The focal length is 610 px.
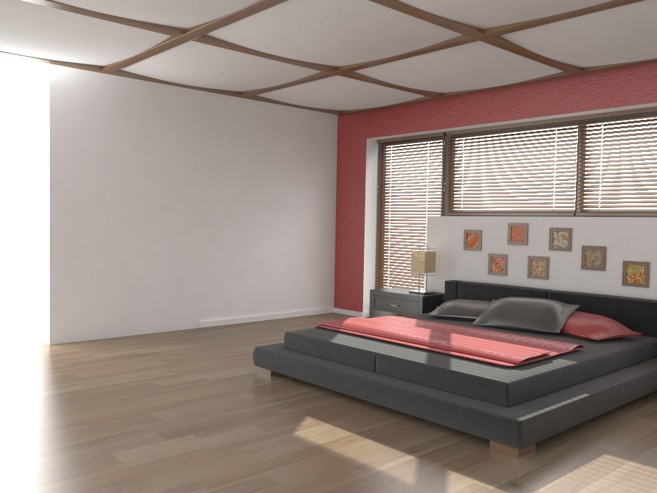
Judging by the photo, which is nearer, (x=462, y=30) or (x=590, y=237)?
(x=462, y=30)

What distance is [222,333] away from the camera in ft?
19.9

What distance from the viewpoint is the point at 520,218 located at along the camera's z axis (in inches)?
221

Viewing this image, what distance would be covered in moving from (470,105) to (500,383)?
366 centimetres

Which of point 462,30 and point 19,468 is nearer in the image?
point 19,468

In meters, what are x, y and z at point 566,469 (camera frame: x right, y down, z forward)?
(1.10, 1.03, 2.84)

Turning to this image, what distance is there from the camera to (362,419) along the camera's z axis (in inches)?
138

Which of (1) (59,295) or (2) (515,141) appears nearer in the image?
(1) (59,295)

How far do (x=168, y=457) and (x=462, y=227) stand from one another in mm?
4015

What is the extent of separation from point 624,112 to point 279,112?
3524 mm

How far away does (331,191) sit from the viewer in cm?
753

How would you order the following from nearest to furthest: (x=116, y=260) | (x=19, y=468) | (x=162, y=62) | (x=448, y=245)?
(x=19, y=468) → (x=162, y=62) → (x=116, y=260) → (x=448, y=245)

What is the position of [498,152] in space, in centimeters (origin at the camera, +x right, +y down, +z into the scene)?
(169, -93, 612)

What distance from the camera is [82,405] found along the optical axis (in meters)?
3.63

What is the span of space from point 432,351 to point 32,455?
233cm

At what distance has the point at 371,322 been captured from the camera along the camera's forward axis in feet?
15.3

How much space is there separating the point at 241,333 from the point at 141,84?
8.48 feet

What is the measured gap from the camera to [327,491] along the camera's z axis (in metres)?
2.55

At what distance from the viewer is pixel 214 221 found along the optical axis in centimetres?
642

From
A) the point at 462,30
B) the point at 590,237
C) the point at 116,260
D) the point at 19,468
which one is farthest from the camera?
the point at 116,260

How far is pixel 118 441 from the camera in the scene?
306 cm

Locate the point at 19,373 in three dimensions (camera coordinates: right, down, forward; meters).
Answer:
(-2.21, 0.91, 4.35)

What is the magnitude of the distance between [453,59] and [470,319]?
210 cm
